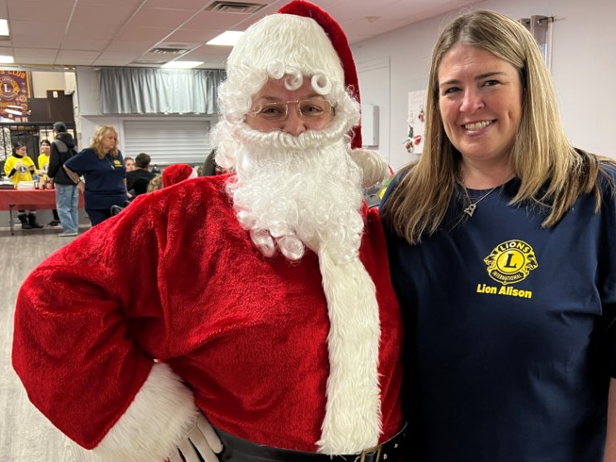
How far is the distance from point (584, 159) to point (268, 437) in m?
0.83

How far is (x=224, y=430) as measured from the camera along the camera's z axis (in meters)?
1.10

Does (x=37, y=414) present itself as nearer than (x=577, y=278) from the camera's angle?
No

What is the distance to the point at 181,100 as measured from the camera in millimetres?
13246

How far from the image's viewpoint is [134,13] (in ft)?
23.9

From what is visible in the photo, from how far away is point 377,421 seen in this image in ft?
3.63

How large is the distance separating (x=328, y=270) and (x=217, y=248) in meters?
0.21

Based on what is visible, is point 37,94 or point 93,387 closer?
point 93,387

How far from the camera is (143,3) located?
6748 millimetres

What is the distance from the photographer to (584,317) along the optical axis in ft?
3.58

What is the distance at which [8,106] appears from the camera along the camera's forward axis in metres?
15.6

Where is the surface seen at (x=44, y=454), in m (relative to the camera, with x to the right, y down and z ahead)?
(-1.29, 1.11, 3.06)

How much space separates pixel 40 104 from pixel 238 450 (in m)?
14.0

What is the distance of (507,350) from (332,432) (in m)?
0.36

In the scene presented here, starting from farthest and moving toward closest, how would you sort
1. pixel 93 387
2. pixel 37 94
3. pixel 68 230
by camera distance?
pixel 37 94 → pixel 68 230 → pixel 93 387

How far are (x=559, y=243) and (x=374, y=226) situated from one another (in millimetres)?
403

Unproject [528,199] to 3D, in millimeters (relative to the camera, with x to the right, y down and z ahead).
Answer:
(444, -64, 1184)

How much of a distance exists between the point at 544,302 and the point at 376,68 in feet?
27.4

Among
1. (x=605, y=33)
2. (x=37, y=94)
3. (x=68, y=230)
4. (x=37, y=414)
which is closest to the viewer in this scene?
(x=37, y=414)

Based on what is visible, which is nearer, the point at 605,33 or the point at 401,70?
the point at 605,33

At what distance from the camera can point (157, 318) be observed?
111cm

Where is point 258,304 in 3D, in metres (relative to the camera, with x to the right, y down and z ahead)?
(-0.08, 0.13, 1.04)

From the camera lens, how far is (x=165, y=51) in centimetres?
1042
